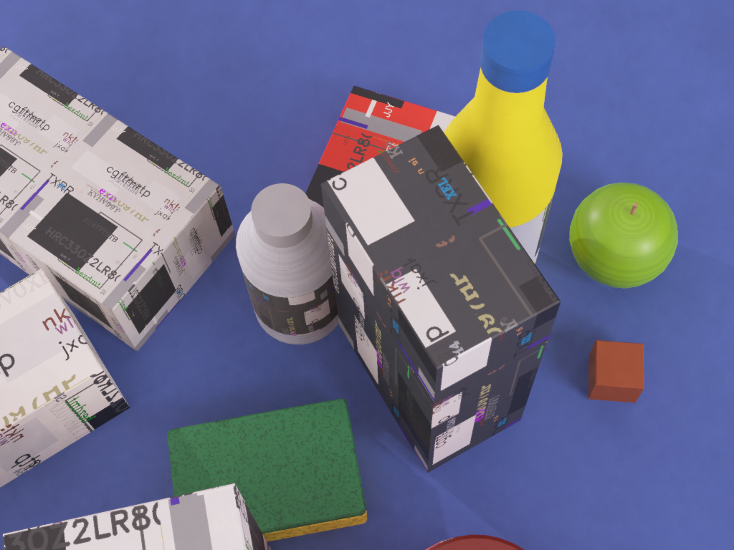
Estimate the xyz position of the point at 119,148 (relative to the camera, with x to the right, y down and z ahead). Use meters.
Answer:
(-0.141, -0.072, 0.648)

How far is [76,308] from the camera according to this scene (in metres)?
0.677

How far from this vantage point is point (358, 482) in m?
0.602

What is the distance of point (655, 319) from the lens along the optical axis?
0.666 m

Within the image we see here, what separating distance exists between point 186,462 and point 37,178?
182mm

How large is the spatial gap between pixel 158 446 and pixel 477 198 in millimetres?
254

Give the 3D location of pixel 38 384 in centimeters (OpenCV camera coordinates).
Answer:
(-17.0, 5.7, 58.9)

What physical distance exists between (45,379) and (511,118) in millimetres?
277

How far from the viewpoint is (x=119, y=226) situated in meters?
0.628

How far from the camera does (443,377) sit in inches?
19.17

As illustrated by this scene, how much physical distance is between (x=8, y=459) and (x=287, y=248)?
19.3 centimetres

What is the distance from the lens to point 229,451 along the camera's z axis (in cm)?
61.1

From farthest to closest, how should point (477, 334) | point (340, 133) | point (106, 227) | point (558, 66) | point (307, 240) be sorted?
point (558, 66) → point (340, 133) → point (106, 227) → point (307, 240) → point (477, 334)

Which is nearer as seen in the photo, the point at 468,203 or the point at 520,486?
the point at 468,203

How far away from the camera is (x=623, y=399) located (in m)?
0.642

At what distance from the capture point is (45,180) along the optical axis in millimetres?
641

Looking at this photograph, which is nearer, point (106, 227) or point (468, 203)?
point (468, 203)
